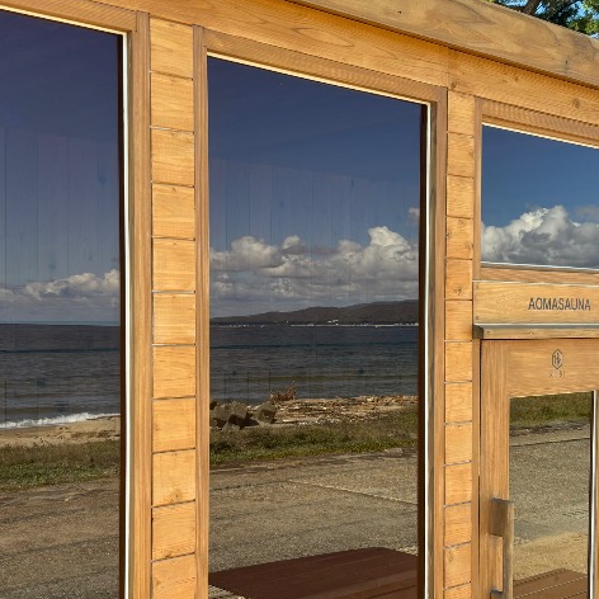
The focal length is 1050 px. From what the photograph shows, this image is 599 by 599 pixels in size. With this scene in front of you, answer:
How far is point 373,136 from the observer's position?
3.05m

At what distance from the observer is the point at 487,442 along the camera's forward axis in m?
3.32

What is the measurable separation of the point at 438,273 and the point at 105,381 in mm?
1161

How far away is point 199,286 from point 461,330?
1029 millimetres

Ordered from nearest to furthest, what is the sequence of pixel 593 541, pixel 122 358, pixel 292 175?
pixel 122 358 → pixel 292 175 → pixel 593 541

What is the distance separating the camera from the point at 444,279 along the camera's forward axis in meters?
3.18

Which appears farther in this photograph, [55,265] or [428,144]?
[428,144]

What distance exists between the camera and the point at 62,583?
2.49 meters

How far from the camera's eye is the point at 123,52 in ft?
7.92

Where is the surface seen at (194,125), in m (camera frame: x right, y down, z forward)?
(-0.25, -0.42, 2.53)

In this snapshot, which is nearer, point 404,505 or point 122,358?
point 122,358

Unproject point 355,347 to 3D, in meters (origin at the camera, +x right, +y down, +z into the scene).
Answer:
(0.16, 0.14, 3.04)

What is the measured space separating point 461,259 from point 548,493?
0.91m

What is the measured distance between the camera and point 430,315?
124 inches

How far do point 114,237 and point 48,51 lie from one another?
1.45 feet

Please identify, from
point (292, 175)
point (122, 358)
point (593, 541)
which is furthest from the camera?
point (593, 541)

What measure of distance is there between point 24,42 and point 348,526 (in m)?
1.65

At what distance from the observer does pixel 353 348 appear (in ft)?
9.96

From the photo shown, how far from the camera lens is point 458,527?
10.5ft

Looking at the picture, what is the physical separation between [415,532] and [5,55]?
5.83 ft

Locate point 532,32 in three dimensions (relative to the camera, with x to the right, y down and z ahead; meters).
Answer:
(0.74, -0.85, 3.39)

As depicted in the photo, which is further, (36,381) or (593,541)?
(593,541)

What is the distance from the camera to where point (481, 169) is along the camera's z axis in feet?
10.9
